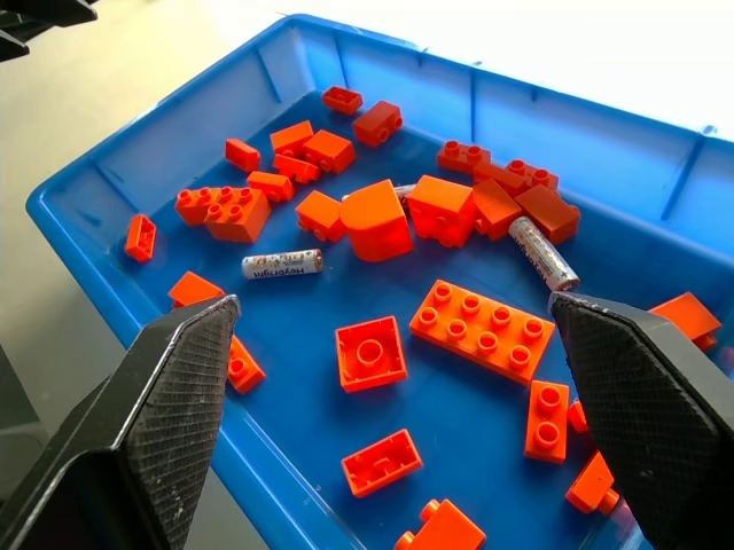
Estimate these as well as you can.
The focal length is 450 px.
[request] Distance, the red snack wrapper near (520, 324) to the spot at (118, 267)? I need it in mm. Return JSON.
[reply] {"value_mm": null}
